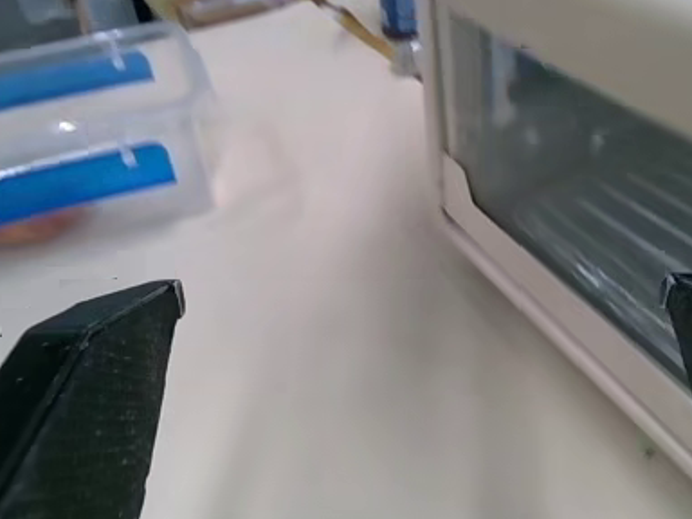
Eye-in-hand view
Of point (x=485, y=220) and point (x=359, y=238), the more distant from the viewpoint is point (x=359, y=238).
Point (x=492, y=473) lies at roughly 9.0 inches from the camera.
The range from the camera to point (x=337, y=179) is 15.8 inches.
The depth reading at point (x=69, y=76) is 17.8 inches.
